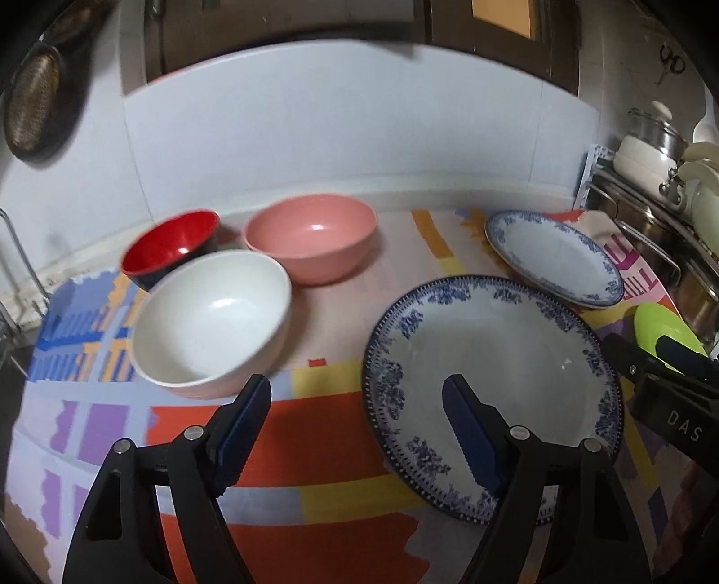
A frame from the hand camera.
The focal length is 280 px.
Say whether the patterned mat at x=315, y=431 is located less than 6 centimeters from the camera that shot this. No
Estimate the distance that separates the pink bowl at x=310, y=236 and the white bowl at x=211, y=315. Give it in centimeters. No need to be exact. 14 centimeters
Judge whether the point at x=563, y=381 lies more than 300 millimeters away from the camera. No
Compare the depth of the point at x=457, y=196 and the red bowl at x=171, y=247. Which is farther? The point at x=457, y=196
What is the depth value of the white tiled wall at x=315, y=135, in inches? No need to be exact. 11 inches
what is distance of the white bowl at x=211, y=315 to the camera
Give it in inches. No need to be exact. 8 inches
